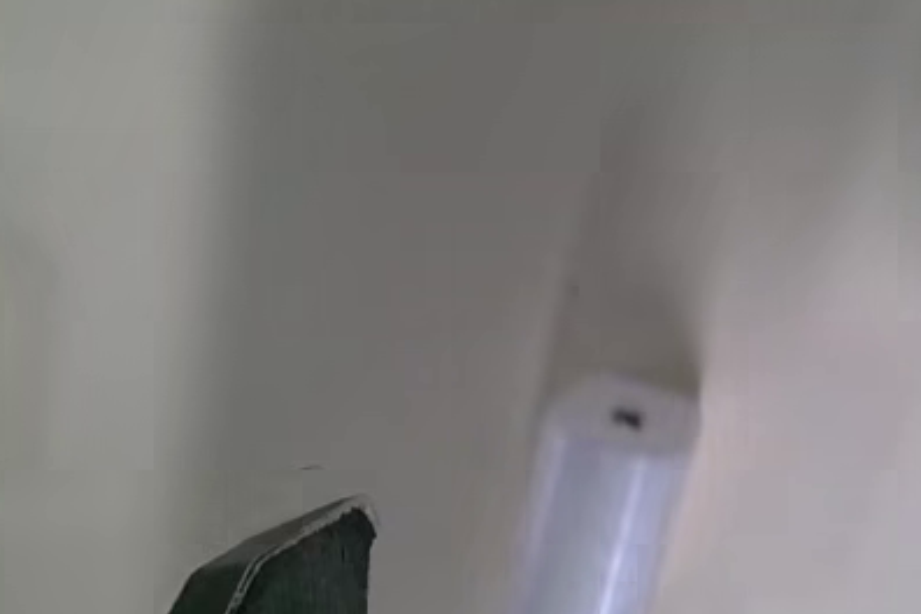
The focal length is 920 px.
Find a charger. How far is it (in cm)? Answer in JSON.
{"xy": [605, 547], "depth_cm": 14.8}
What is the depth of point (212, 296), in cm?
16.5
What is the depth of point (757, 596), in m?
0.156
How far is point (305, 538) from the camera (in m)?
0.087
